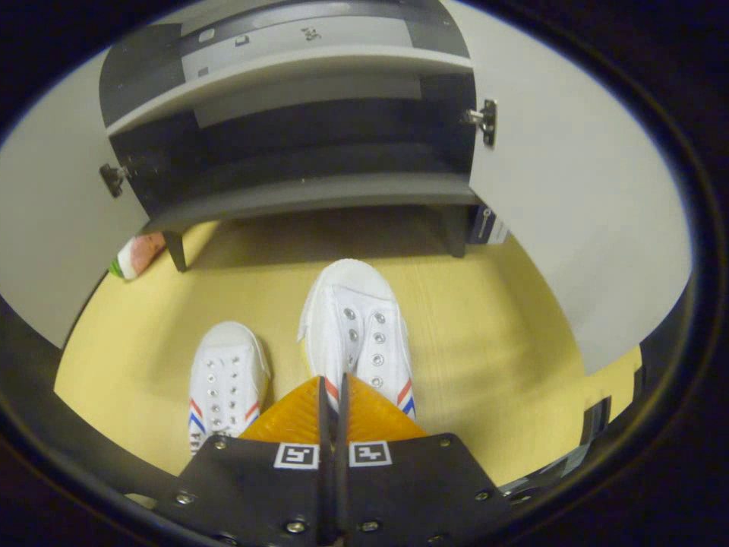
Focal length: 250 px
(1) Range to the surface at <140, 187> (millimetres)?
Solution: 240 millimetres.
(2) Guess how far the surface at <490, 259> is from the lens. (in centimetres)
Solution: 34.8 centimetres.
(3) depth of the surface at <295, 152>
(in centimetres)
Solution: 43.6 centimetres.
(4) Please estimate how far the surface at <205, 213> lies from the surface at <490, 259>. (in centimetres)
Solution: 42.2 centimetres.
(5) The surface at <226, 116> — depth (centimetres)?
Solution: 41.5 centimetres.
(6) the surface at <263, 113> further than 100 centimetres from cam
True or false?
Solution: False.
